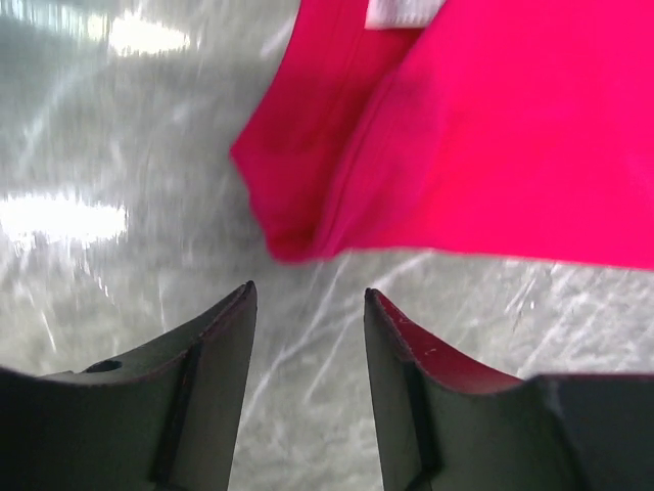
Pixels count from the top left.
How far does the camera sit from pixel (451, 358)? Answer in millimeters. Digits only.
83
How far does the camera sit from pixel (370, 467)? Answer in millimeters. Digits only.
277
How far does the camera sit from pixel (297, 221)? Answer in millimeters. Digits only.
169
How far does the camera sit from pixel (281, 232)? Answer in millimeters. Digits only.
165
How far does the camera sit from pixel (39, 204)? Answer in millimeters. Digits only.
155
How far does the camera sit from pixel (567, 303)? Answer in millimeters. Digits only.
280
